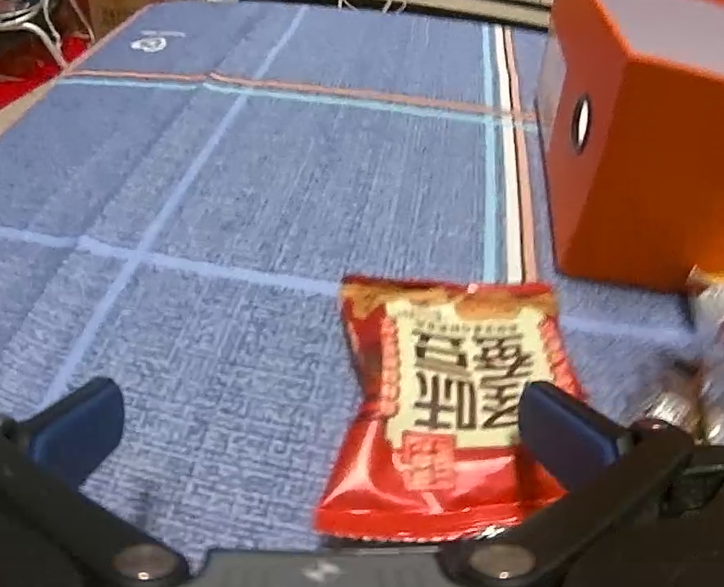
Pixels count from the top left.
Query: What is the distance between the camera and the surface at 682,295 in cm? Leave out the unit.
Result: 25
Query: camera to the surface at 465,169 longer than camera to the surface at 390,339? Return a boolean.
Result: true
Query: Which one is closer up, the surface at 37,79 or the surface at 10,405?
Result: surface at 10,405
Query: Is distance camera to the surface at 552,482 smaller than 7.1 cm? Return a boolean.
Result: false
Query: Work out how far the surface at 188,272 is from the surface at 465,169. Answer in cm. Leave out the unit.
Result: 15
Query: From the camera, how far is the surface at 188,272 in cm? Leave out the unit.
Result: 25
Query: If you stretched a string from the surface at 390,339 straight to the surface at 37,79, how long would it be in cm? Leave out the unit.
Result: 133
